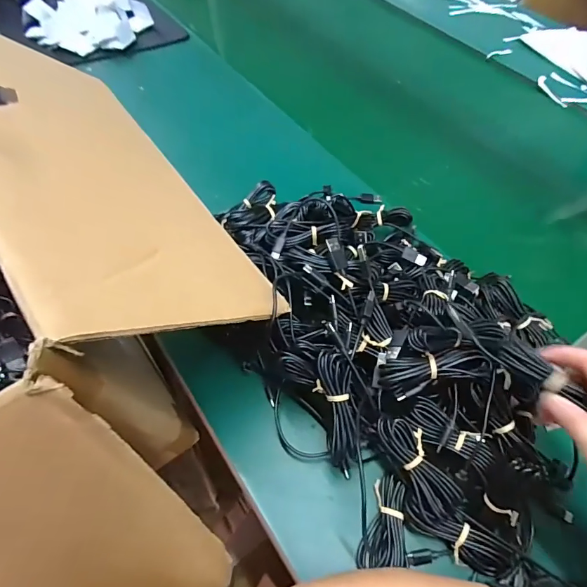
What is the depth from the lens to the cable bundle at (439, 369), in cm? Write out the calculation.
Edges: (379, 385), (486, 356)
Real size across the view ≈ 9.2 cm
Size in the image = √((486 - 379)² + (385 - 356)²) = 111 px
Focal length ≈ 400 px
Distance = focal length · real size / size in the image = 400 · 9.2 / 111 = 33.2 cm
